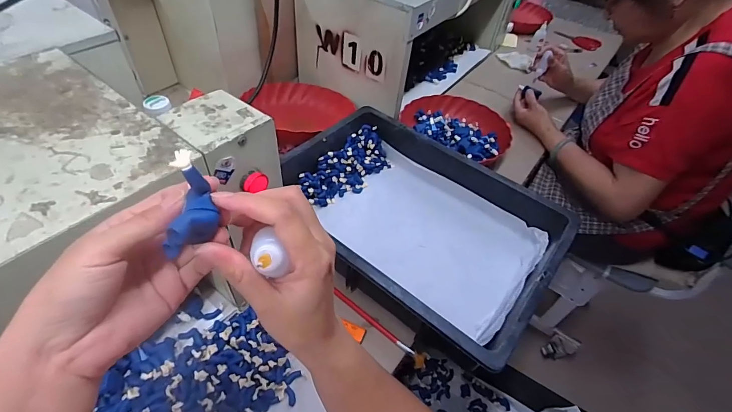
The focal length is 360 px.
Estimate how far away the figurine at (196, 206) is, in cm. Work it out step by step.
Edge pixels: (184, 149), (174, 260)
Physical span ≈ 6.0 cm
Span in pixels = √((184 - 174)² + (260 - 149)²) = 111 px
Distance from the camera = focal length · physical span / span in pixels = 360 · 6.0 / 111 = 19.5 cm
